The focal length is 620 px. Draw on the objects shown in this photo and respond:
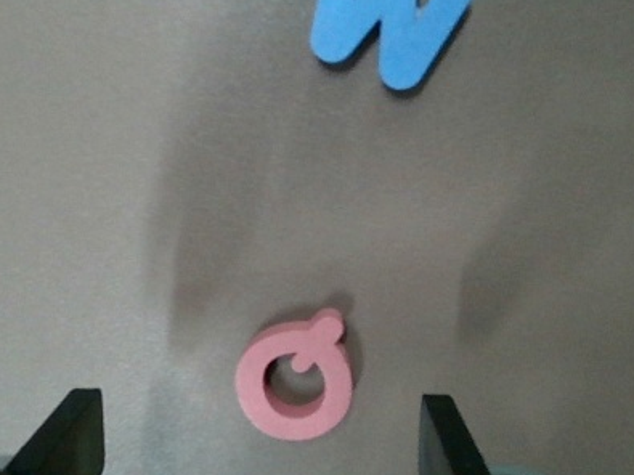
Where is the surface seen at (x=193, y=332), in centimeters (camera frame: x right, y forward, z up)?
(-3.6, 18.2, -2.8)

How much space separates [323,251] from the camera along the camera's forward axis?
0.175m

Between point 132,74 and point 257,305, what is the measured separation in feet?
0.242

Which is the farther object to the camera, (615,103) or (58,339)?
(58,339)

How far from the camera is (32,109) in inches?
6.80

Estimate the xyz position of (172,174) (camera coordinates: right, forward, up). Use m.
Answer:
(-0.041, 0.174, 0.018)

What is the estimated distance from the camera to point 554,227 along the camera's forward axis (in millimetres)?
170

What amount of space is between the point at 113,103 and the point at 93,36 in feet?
0.063

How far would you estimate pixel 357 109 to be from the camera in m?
0.168

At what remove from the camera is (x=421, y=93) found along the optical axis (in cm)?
16.6

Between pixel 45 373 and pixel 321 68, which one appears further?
pixel 45 373

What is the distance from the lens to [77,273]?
181mm

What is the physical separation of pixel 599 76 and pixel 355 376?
0.105 m

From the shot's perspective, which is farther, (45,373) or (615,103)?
(45,373)

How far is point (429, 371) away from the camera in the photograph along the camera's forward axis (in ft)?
0.589

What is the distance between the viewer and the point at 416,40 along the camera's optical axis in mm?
156

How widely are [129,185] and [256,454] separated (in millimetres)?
87

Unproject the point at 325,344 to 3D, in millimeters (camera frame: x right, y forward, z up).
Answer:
(2, 172, -29)

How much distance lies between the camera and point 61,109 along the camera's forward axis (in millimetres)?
172

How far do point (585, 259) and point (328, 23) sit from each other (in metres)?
0.094
